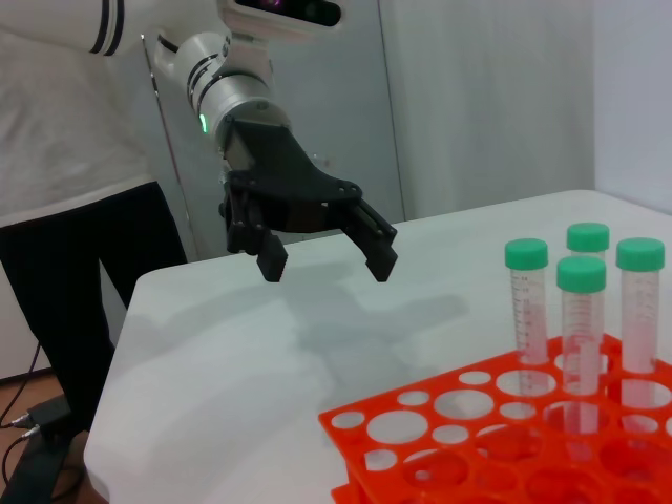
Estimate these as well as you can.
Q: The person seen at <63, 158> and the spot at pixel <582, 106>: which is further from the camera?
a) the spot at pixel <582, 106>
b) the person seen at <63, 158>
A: b
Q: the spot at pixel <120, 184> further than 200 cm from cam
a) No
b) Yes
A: a
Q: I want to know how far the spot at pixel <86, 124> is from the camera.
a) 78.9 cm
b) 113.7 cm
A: b
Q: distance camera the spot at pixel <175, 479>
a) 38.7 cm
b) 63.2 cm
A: a
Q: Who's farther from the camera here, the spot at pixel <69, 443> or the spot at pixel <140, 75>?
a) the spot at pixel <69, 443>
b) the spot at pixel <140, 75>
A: b
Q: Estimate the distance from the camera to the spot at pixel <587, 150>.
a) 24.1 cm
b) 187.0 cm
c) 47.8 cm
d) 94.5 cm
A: d
